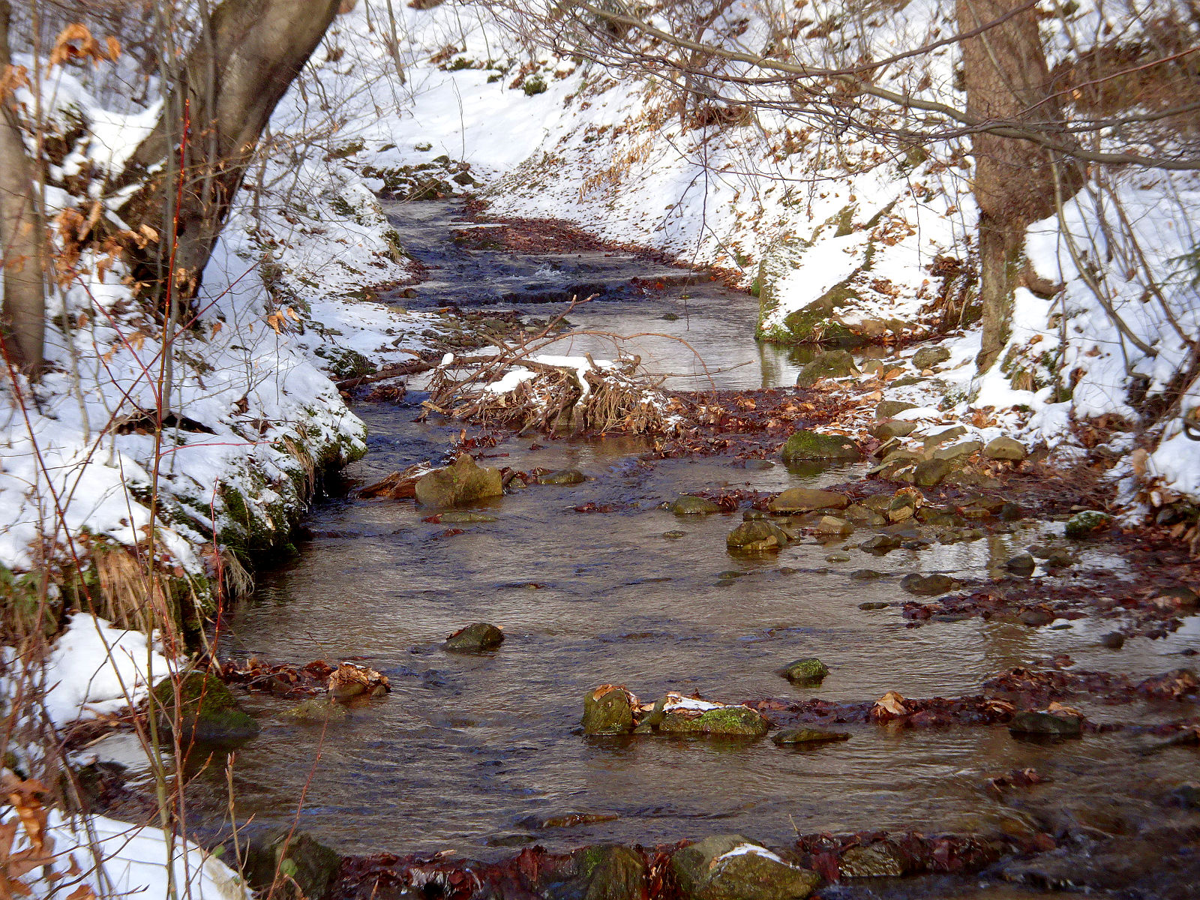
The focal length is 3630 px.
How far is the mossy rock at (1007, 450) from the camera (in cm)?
1777.4
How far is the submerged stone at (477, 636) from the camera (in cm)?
1347.5
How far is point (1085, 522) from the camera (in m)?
15.343
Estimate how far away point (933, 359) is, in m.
20.617
